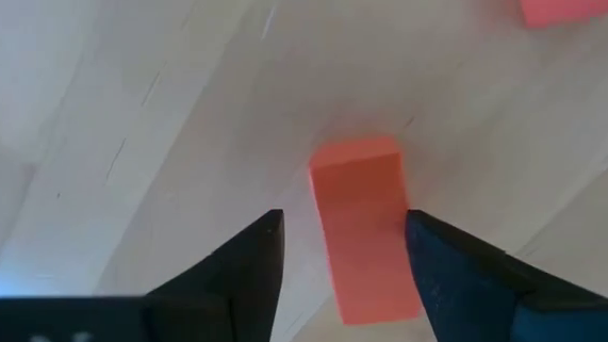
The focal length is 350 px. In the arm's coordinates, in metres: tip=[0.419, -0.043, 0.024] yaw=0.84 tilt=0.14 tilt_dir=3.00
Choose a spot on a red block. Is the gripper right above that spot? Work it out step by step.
Red block: pixel (359, 226)
Spot straight below the gripper: (340, 225)
Gap right in the image ≈ 0.006 m
Gap up in the image ≈ 0.000 m
Image right, in the arm's axes = (cos(yaw), sin(yaw)) = (cos(0.84), sin(0.84)) = (0.667, 0.745)
Image up, in the arm's axes = (-sin(yaw), cos(yaw)) = (-0.745, 0.667)
Move = gap right × image right + gap up × image up = 0.006 × (0.667, 0.745) + 0.000 × (-0.745, 0.667) = (0.004, 0.004) m
New position = tip + move = (0.419, -0.043) + (0.004, 0.004) = (0.423, -0.039) m
Length of the move = √(0.004² + 0.004²) = 0.006 m
Lined up (within 0.02 m)? 0.006 < 0.02, so yes
